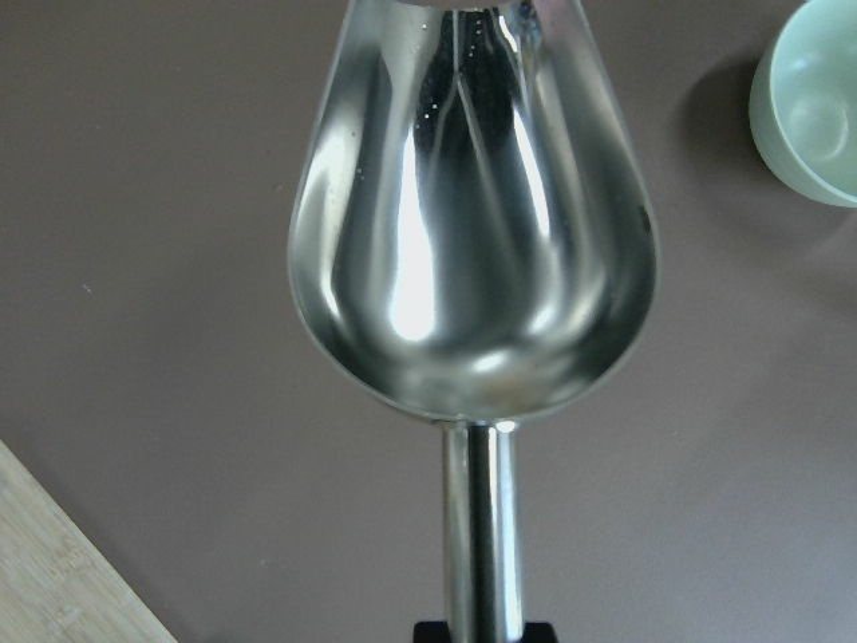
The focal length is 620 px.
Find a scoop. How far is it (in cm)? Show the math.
Position in the image: (472, 241)
Endpoints: (304, 321), (642, 321)
Size in pixels = 642 - 304 = 338 px
Real size ≈ 7.9 cm
Distance from the camera = focal length * real size / size in pixels = 620 * 7.9 / 338 = 14.5 cm
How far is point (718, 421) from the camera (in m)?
0.394
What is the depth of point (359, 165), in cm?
13.7
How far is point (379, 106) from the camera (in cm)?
13.5
